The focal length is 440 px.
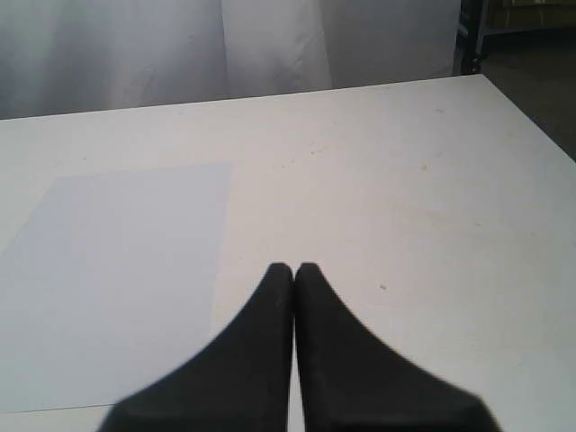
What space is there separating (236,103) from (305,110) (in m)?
0.108

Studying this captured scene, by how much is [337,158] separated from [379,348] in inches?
17.20

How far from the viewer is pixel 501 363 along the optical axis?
28.9cm

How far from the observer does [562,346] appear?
295 mm

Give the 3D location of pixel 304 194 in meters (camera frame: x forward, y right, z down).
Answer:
(0.453, 0.018, -0.004)

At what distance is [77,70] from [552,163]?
680 millimetres

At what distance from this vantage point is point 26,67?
0.709 m

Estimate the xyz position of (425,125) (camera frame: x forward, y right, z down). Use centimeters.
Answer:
(55.2, 17.1, -9.0)

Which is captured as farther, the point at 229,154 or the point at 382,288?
the point at 229,154

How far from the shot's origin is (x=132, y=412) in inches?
2.09

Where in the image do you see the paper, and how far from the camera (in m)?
(112, 271), 0.385 m

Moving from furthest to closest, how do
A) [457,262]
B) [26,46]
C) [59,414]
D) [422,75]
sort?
[422,75] → [26,46] → [457,262] → [59,414]

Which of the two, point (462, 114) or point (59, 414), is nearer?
point (59, 414)

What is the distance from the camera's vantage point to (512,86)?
2.203m

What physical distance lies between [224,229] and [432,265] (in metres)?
0.188

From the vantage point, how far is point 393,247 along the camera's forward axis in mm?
382

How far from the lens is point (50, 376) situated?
0.306 metres

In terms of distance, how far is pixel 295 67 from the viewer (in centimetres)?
71.4
